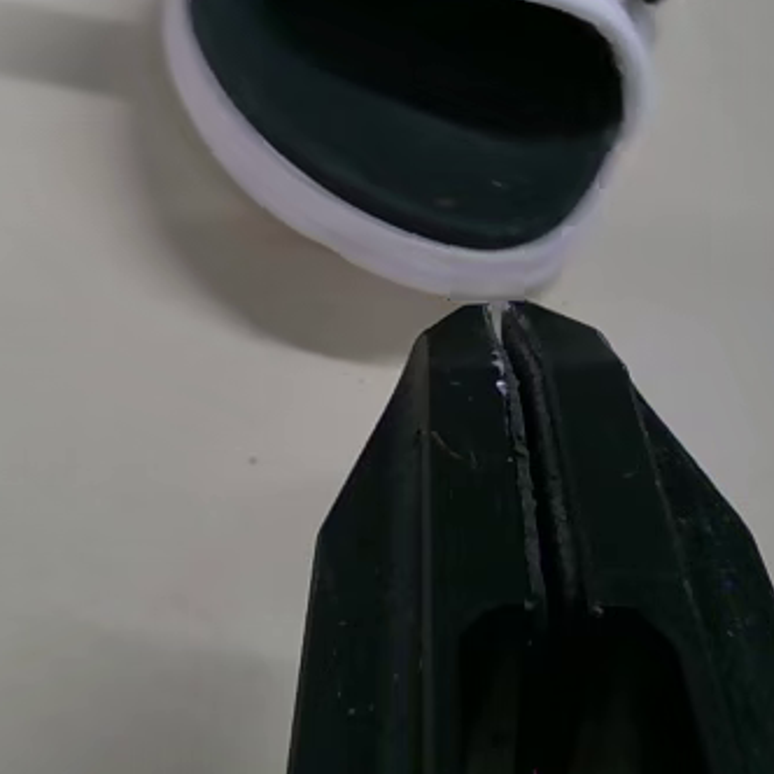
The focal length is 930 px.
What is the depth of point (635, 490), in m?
0.066
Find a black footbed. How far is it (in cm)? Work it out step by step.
Pixel: (451, 110)
Opposite edges: (195, 28), (603, 160)
Size in pixels = sqrt((603 - 195)^2 + (160 - 28)^2) = 429 px
Real size: about 8.0 cm
Distance from the camera = focal length * real size / size in pixels = 930 * 8.0 / 429 = 17.3 cm
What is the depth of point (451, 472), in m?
0.067
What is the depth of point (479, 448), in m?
0.069
